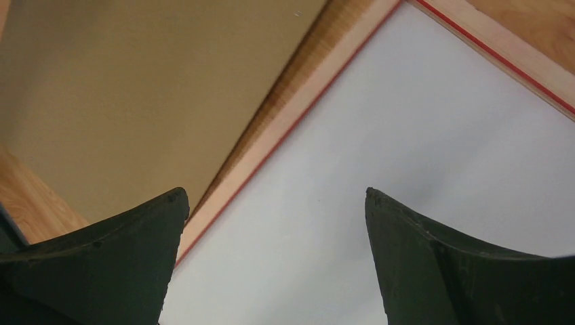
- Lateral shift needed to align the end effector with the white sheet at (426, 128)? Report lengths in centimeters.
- Right: 12.0 cm
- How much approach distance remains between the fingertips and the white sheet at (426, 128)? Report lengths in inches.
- 3.5 in
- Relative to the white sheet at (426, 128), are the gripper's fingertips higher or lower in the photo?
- Lower
